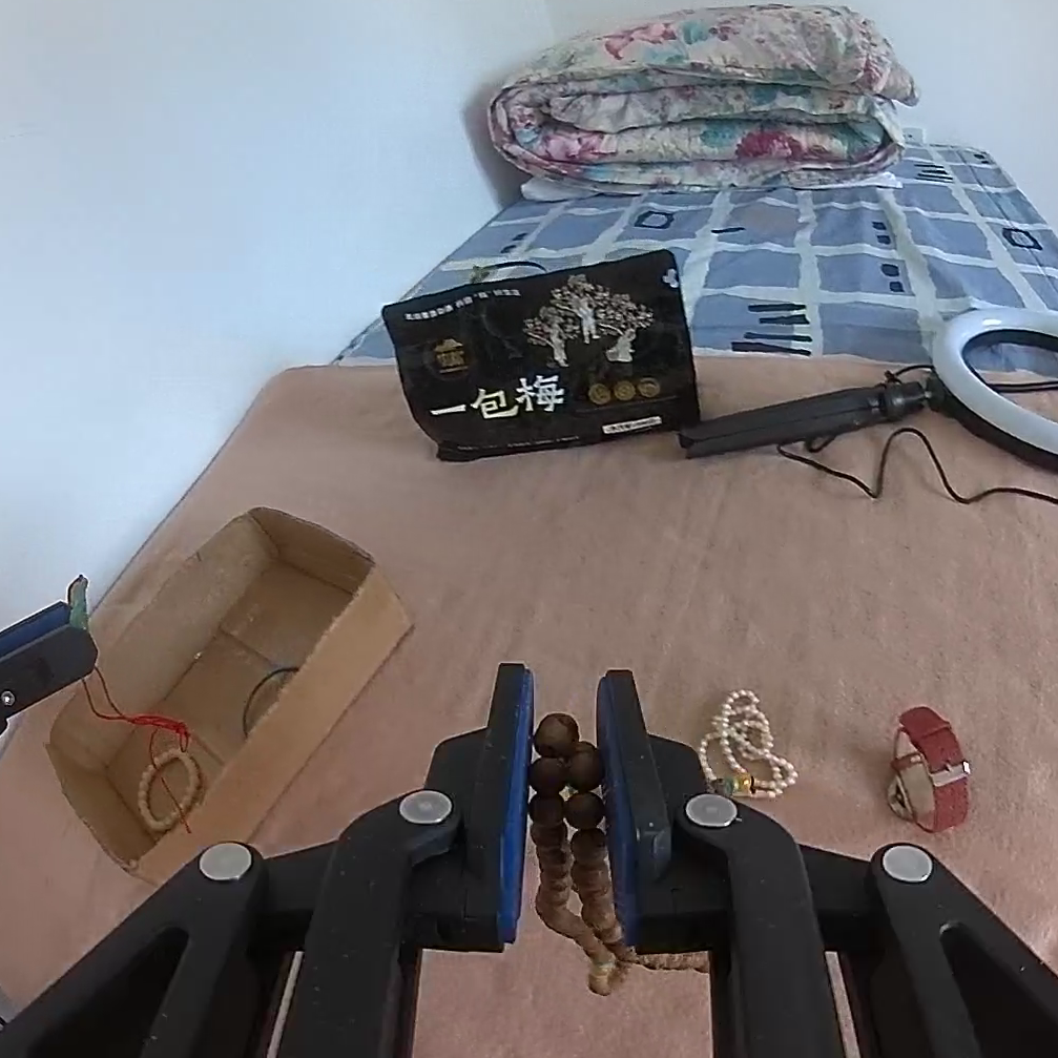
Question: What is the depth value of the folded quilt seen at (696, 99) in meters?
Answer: 0.901 m

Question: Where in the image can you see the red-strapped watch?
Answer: (932, 767)

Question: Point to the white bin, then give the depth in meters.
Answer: not visible

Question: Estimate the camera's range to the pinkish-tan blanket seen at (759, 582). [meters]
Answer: 0.394 m

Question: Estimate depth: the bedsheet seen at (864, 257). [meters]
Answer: 0.723 m

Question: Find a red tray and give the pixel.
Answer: not in frame

